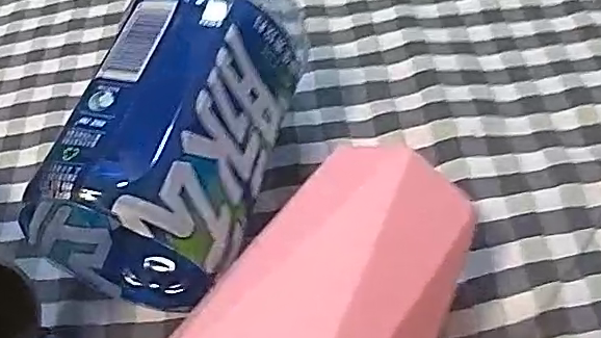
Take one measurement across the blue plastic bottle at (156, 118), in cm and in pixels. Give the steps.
True size ≈ 5.9 cm
Edge pixels: (92, 82), (262, 178)
Apparent size = √((262 − 92)² + (178 − 82)²) = 195 px
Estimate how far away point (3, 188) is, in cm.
24.1
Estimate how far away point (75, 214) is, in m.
0.16
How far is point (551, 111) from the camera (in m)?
0.25
